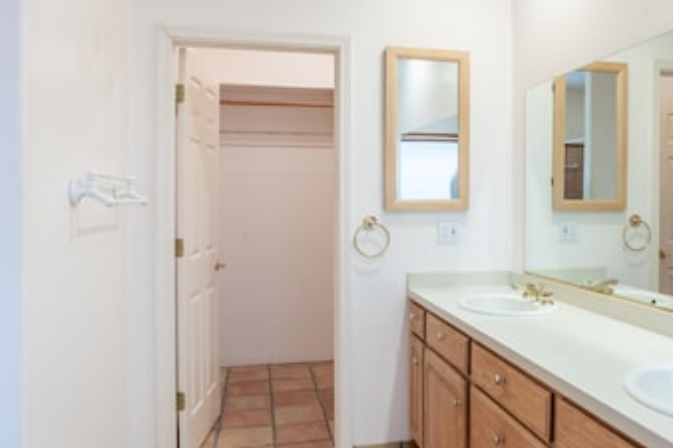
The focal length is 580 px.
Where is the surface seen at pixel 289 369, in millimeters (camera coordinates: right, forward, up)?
(-308, 4362, -1049)

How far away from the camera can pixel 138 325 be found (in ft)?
8.85

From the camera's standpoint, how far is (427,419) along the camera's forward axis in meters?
2.46

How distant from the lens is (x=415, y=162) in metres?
2.72

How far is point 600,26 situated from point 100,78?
182 centimetres

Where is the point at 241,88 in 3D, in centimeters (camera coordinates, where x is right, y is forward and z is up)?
(-63, 417, 95)

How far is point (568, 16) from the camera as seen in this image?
2.25 metres

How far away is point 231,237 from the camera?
4424mm

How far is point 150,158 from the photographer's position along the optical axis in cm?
266

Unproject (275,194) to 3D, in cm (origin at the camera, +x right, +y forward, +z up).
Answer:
(-42, 444, 23)

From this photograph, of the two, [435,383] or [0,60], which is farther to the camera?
[435,383]

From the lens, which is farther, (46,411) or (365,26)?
(365,26)

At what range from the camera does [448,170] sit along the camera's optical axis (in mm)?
2740

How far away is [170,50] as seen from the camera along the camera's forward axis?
2649mm

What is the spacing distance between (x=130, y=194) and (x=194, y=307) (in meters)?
0.98

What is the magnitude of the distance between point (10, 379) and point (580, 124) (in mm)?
2020

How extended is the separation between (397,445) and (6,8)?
2.33 metres

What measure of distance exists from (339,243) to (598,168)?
120cm

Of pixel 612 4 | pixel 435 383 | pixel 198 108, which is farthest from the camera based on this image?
pixel 198 108

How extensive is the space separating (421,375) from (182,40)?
5.94 feet

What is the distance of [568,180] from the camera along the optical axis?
2323 mm

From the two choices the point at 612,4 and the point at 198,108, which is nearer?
the point at 612,4

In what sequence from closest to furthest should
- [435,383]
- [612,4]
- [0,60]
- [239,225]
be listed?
1. [0,60]
2. [612,4]
3. [435,383]
4. [239,225]
